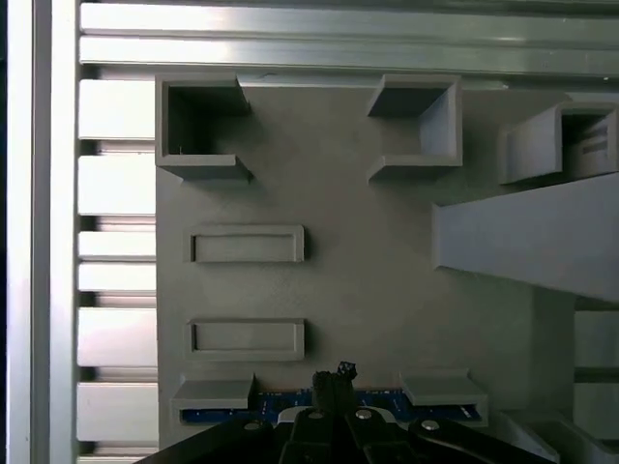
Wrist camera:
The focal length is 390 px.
(1) Tell me how far into the scene the grey tray at (368, 291) sits, measured from the camera. Give it in cm. Digits only.
Solution: 19.6
(2) How far from the camera would you say the spot at (454, 230) is in cm? Digits only.
Solution: 17.3
(3) How long would a straight line from the spot at (264, 391) to the grey tray at (368, 291) be in cm? Digits only.
Solution: 7.3
